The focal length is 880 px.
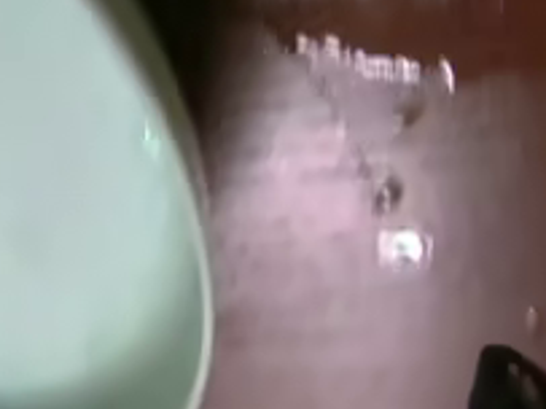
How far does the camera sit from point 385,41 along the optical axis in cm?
15.2

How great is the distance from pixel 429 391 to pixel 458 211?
4.8cm

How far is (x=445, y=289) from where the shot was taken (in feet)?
0.598

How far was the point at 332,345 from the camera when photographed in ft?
0.642

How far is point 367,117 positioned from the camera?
16.1cm

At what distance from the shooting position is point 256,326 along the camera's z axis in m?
0.195

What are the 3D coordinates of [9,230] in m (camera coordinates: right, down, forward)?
(-0.053, 0.005, 0.173)

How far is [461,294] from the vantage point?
0.183 metres

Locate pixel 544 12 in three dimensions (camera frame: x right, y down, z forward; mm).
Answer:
(44, -32, 146)

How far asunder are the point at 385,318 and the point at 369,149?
0.042m

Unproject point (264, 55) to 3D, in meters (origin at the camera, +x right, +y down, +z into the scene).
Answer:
(-0.002, -0.027, 0.156)

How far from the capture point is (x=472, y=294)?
18.2cm

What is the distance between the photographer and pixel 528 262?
0.576 ft

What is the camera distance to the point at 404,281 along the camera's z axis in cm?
18.2

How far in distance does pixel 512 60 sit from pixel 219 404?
0.352 ft
